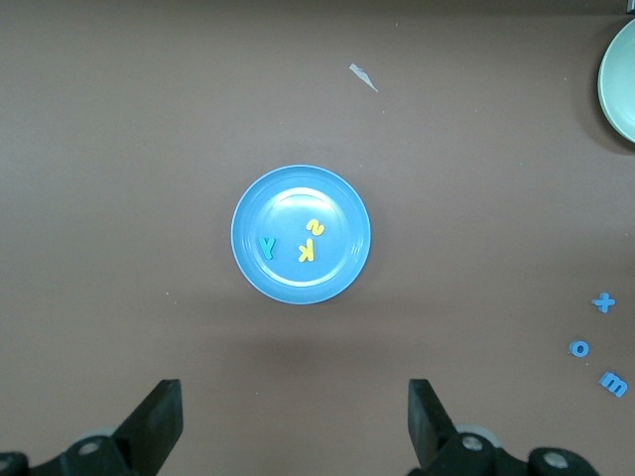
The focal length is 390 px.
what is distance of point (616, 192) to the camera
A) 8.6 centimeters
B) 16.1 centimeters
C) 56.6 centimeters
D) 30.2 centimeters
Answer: C)
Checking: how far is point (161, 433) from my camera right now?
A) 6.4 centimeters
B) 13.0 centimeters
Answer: B)
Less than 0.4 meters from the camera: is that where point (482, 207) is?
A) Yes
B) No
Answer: B)
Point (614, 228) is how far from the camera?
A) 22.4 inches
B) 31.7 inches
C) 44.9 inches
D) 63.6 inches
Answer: A)
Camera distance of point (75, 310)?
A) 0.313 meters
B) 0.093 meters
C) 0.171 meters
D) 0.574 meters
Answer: D)
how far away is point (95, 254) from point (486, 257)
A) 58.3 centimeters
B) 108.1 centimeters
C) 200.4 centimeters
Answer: A)
